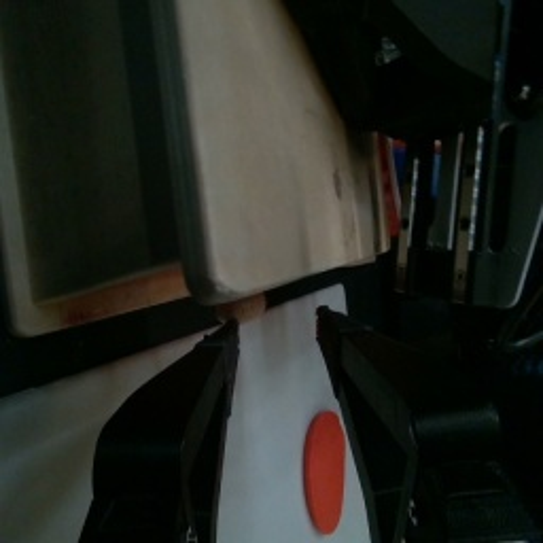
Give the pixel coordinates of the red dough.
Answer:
(321,471)

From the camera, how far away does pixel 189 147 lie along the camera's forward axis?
0.07m

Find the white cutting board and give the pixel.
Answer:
(272, 414)
